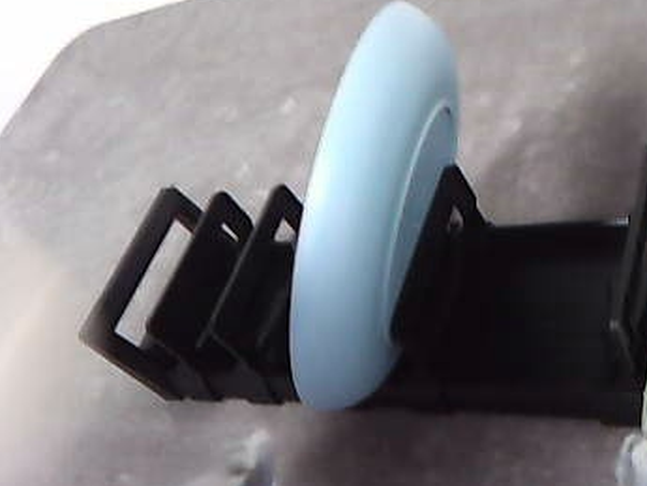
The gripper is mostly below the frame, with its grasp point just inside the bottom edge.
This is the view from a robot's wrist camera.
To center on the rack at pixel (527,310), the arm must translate right.
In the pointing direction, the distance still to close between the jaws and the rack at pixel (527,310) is 31.3 cm.
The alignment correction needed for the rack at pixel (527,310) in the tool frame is 4.3 cm right and 10.0 cm down.
